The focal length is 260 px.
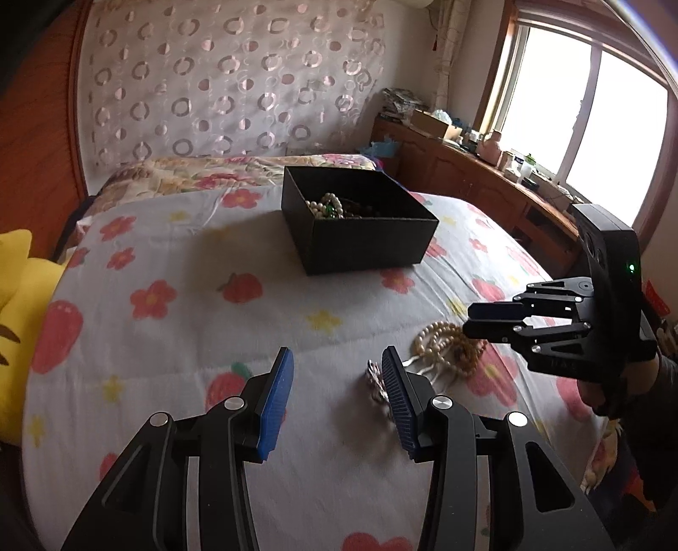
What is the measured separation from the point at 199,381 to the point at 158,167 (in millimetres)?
1202

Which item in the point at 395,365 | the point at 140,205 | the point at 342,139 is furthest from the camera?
the point at 342,139

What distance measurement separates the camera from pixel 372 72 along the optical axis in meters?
1.567

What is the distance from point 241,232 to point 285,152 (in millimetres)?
1960

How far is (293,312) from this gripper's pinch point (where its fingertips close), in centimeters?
7.5

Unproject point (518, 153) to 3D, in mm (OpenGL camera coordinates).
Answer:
(1265, 948, -1331)

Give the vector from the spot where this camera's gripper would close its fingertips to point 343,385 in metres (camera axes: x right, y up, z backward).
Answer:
(0.003, -0.028, -0.030)

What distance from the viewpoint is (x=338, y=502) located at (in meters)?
0.105

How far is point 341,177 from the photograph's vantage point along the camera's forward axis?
29.6cm

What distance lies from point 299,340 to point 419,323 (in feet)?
0.336

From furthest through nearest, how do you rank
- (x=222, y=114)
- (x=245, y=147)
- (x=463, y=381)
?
(x=245, y=147) > (x=222, y=114) > (x=463, y=381)

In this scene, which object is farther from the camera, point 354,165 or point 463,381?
point 354,165

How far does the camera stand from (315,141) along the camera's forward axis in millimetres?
1880

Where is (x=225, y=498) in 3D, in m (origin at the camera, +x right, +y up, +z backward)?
(-0.025, -0.046, -0.039)

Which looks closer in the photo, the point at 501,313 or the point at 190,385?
the point at 190,385

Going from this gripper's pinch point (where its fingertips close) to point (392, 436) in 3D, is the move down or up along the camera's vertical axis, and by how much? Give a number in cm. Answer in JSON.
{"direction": "down", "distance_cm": 5.6}

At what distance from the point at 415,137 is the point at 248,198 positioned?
177.6cm

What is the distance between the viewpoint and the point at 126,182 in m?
0.748

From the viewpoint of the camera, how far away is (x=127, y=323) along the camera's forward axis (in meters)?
0.151

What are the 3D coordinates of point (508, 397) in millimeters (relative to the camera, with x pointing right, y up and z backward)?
(142, -91, -170)

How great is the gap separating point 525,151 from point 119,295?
2.194 metres

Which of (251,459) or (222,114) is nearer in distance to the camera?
(251,459)

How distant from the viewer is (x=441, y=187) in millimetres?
1537

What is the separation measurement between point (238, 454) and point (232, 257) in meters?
0.194

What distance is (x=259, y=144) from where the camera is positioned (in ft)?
5.699

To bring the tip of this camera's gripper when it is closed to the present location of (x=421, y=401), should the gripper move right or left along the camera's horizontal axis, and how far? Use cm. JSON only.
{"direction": "right", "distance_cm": 2.9}

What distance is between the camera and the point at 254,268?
0.727 feet
